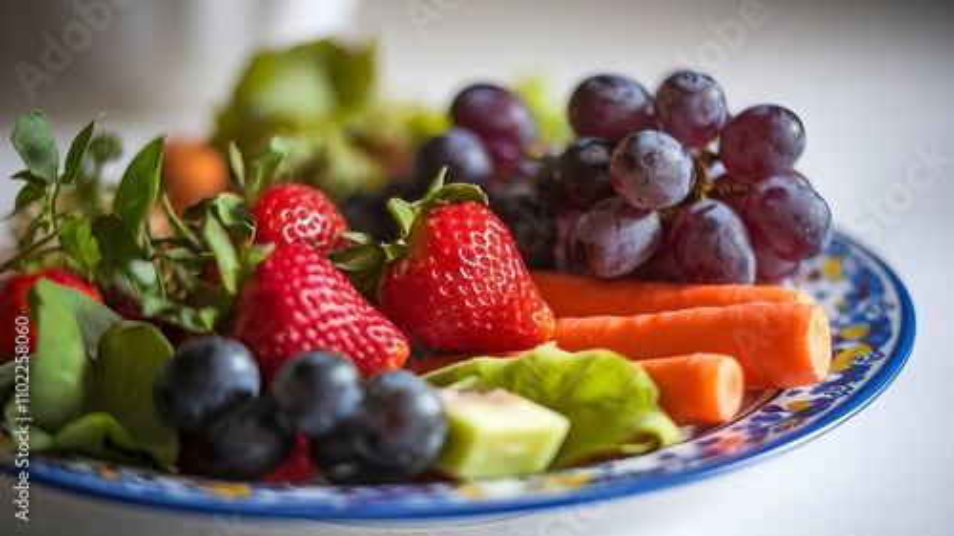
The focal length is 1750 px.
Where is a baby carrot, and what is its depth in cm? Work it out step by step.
Location: (672, 380)
Edges: (409, 361), (745, 391)
Span in the image = √((745 − 409)² + (391 − 361)²) = 337 px
Real span ≈ 6.6 cm
Depth = focal length × real span ÷ span in the image = 1750 × 6.6 ÷ 337 = 34.3 cm
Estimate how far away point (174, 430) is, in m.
0.33
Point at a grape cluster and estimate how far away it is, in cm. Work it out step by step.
Location: (640, 182)
Edges: (422, 147), (827, 208)
Span in the image = √((827 − 422)² + (208 − 147)²) = 410 px
Real span ≈ 9.2 cm
Depth = focal length × real span ÷ span in the image = 1750 × 9.2 ÷ 410 = 39.3 cm
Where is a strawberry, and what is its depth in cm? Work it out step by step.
Location: (460, 277)
Edges: (395, 201), (519, 348)
Span in the image = √((519 − 395)² + (348 − 201)²) = 192 px
Real span ≈ 4.0 cm
Depth = focal length × real span ÷ span in the image = 1750 × 4.0 ÷ 192 = 36.5 cm
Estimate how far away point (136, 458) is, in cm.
32.9
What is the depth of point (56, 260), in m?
0.38
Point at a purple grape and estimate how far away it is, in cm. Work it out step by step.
Location: (497, 123)
Edges: (466, 88), (521, 153)
Span in the image = √((521 − 466)² + (153 − 88)²) = 85 px
Real span ≈ 2.2 cm
Depth = focal length × real span ÷ span in the image = 1750 × 2.2 ÷ 85 = 45.3 cm
